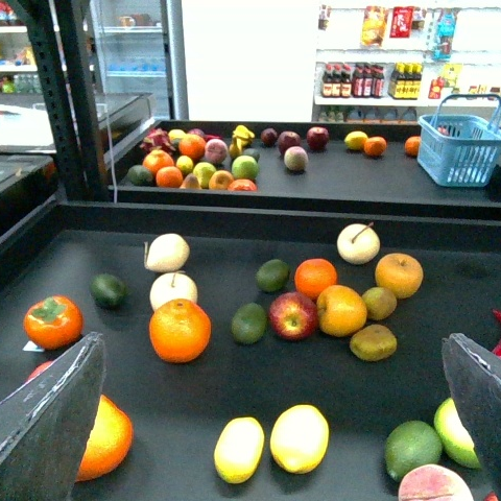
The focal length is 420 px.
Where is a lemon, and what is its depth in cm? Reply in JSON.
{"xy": [301, 439], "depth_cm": 49.8}
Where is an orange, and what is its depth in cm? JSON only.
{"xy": [180, 330], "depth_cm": 62.8}
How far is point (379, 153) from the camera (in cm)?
159.4
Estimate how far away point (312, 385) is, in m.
0.627
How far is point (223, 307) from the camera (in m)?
0.795
